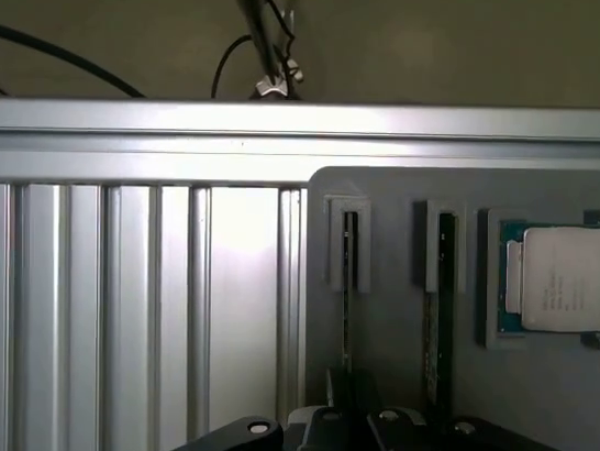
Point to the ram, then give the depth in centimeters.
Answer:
[348,279], 16.6 centimeters

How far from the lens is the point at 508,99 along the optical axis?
1.030 metres

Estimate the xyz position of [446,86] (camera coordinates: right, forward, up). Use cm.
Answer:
(35.7, 103.2, 33.8)

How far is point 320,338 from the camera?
185 millimetres

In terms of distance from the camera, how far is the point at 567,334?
7.18 inches

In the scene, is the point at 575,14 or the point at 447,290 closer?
the point at 447,290

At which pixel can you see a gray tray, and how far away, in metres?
(395, 347), 0.184 metres

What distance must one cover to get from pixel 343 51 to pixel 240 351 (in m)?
0.973

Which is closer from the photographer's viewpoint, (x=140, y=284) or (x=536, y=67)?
(x=140, y=284)

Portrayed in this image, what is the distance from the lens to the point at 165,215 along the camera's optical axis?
0.194 m

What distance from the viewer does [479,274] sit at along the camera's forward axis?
180 mm

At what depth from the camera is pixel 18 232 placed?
0.640 ft

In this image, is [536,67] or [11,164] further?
[536,67]

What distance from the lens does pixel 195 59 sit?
3.410 ft

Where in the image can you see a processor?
(563, 279)

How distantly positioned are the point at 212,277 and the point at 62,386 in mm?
82

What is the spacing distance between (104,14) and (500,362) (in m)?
1.173

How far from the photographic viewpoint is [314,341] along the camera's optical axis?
0.608ft

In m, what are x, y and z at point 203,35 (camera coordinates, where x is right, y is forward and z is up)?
(-0.231, 1.039, 0.457)

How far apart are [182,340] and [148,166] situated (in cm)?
7.8
